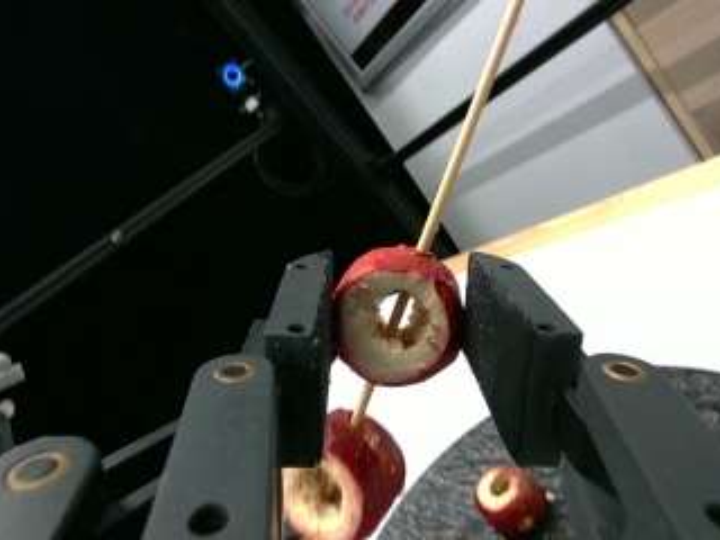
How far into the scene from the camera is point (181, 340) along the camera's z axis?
133.7 centimetres

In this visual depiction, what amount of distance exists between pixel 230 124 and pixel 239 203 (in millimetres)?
263

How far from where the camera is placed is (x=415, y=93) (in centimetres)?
170.3

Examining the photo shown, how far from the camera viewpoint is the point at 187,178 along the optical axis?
1.41 metres

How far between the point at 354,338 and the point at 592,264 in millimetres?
319

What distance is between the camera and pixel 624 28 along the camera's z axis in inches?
50.75

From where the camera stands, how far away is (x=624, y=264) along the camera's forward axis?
0.34 m

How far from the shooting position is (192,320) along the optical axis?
136.7 cm

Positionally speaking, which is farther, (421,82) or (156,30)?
(421,82)

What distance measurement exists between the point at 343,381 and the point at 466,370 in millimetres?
202

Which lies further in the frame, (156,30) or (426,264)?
(156,30)

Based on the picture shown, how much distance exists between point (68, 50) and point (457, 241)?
4.824ft

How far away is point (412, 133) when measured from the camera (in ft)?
5.93

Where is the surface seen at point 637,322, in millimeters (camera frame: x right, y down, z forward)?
(163, 31, 284)

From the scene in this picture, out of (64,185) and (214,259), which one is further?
(214,259)

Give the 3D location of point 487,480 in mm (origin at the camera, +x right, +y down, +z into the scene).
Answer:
(59, 97, 224)

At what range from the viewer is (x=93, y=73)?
1326 millimetres

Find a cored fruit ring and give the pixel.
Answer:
(397, 313)
